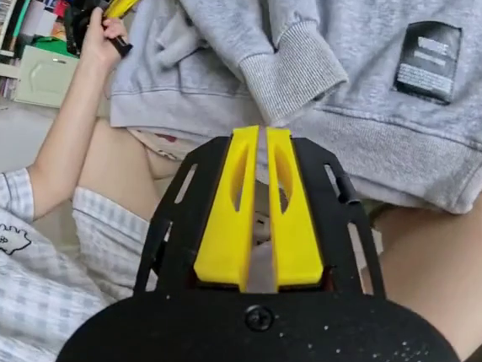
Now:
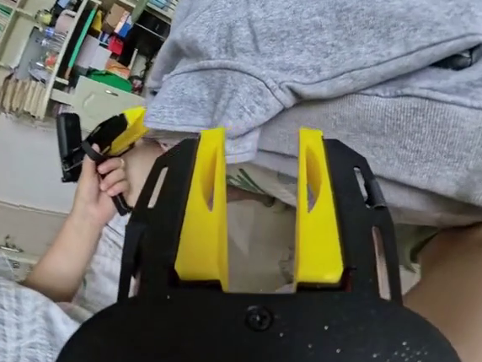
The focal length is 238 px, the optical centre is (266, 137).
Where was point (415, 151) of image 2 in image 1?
[398, 165]
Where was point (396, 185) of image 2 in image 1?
[379, 186]
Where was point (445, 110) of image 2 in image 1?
[426, 140]
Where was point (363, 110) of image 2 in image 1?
[361, 131]
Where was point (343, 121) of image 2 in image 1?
[342, 136]
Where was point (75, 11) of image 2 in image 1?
out of view
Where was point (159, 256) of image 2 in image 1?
on the gripper
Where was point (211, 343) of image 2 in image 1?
on the gripper
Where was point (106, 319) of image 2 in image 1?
on the gripper
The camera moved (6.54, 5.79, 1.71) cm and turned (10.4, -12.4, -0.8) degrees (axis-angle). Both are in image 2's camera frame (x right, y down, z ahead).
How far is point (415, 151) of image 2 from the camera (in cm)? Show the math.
In image 1: (398, 165)
Lens distortion: too large to triangulate
Depth by eye ≈ 16.7 cm
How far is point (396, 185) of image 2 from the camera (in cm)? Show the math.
In image 1: (379, 186)
Lens distortion: too large to triangulate
Depth by eye ≈ 18.8 cm
